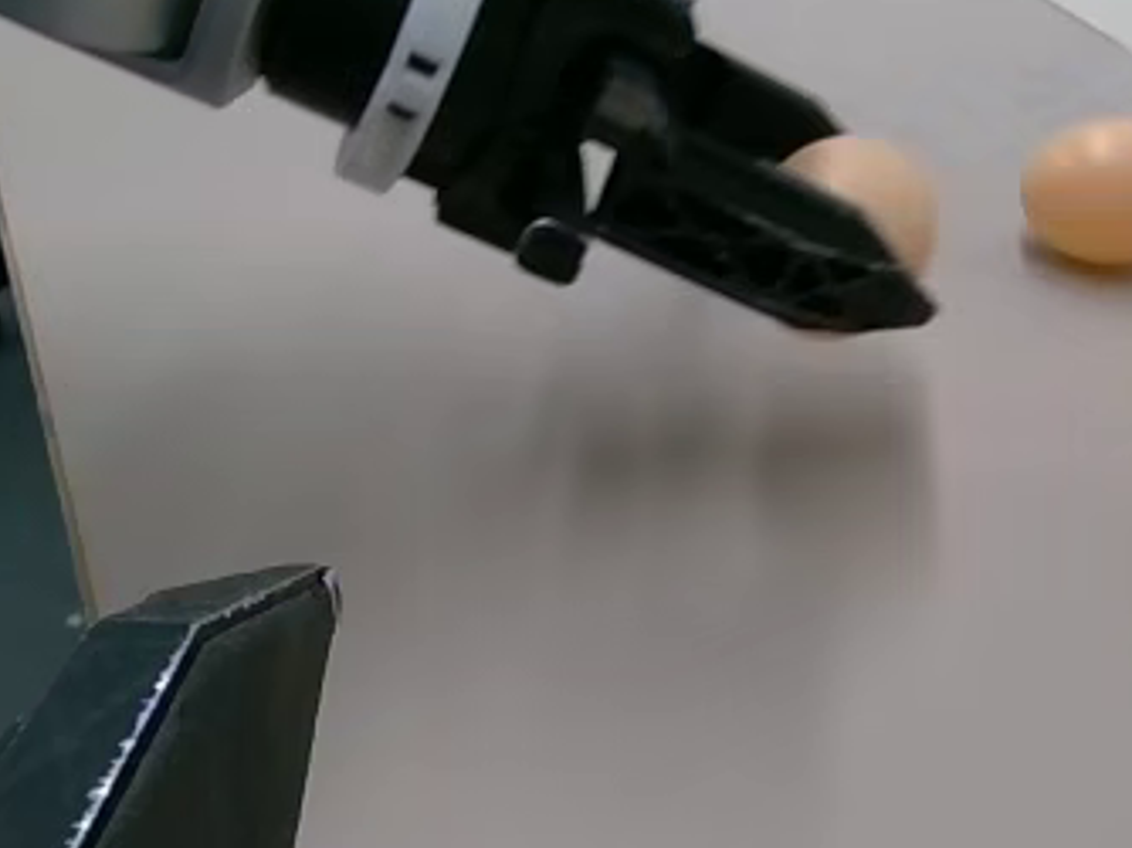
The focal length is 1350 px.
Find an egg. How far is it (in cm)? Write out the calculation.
Pixel: (1116, 191)
Opposite edges: (1115, 120), (1115, 266)
Apparent size = 266 - 120 = 146 px
True size ≈ 3.9 cm
Distance = focal length · true size / apparent size = 1350 · 3.9 / 146 = 36.1 cm
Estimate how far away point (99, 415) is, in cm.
31.3
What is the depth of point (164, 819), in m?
0.067
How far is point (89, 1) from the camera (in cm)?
23.2
